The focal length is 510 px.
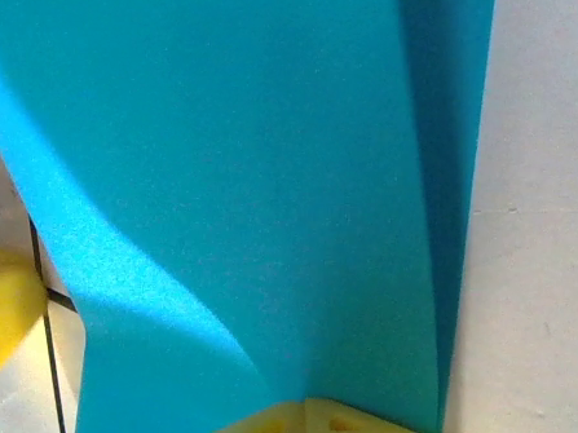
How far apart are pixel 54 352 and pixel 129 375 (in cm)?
4.5

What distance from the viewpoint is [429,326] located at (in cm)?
7.3

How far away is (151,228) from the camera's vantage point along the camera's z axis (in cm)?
10.9

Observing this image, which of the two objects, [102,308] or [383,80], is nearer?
[383,80]

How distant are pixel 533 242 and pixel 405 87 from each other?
25mm

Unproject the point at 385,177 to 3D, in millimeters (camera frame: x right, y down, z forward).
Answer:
(13, -5, 71)

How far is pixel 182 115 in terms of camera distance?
0.095m

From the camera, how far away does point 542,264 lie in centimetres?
6.3

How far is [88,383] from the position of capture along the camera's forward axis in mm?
141

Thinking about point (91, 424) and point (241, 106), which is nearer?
point (241, 106)

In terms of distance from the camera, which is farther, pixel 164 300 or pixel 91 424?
pixel 91 424

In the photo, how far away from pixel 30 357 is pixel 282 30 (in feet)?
0.487

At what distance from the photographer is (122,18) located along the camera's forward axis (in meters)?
0.100

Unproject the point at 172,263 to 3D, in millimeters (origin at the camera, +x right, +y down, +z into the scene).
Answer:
(-24, 10, 107)

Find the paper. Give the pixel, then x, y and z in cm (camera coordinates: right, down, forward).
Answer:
(243, 118), at (-0.7, -1.6, 8.5)

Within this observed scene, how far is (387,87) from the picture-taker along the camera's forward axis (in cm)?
6.8

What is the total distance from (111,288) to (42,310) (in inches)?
1.41

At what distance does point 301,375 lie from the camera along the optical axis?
9.0 centimetres
